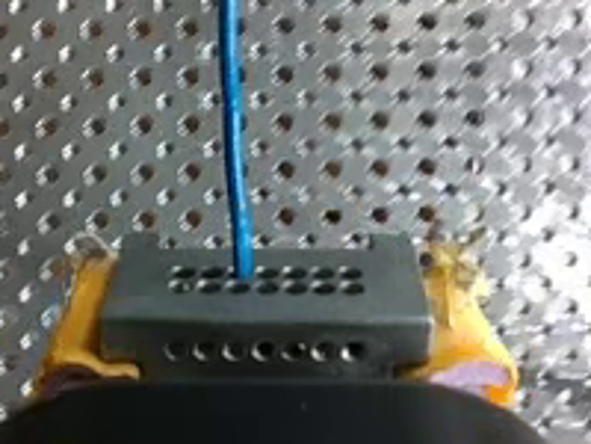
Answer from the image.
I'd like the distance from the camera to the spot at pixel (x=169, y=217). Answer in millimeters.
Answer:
376
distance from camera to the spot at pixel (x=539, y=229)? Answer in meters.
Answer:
0.382
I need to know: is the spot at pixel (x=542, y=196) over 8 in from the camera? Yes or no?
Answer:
Yes
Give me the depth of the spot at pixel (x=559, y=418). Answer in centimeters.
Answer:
38.5
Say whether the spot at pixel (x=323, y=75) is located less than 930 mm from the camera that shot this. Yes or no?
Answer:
Yes
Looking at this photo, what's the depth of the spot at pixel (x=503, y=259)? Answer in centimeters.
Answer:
38.2
